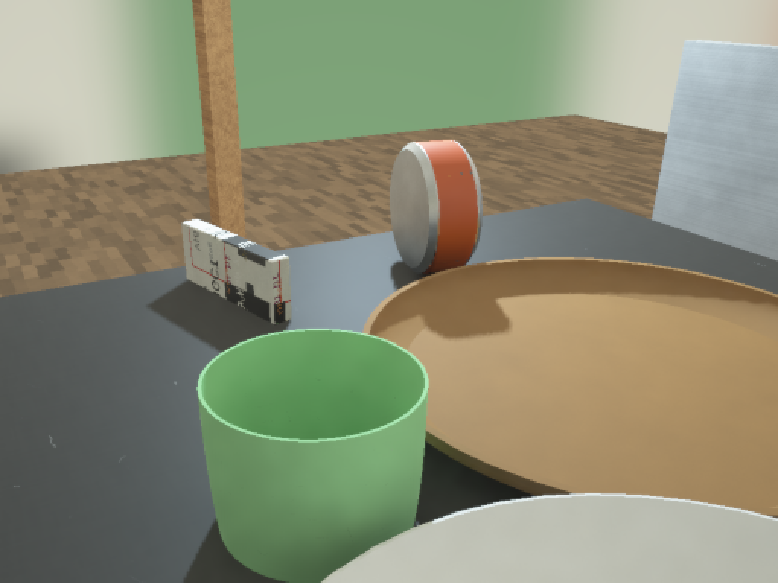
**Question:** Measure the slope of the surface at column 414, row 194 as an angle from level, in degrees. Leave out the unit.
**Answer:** 90

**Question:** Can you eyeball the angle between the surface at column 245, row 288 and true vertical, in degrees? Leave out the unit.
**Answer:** 0

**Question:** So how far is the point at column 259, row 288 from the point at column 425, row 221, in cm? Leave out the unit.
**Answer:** 11.3

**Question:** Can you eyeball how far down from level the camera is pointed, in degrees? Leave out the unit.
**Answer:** 22

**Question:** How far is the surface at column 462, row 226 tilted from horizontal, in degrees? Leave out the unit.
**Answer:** 90

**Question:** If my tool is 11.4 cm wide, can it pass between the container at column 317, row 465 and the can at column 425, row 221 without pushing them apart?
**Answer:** Yes.

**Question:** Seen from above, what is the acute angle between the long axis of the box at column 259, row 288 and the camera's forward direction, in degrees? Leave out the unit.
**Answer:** 45

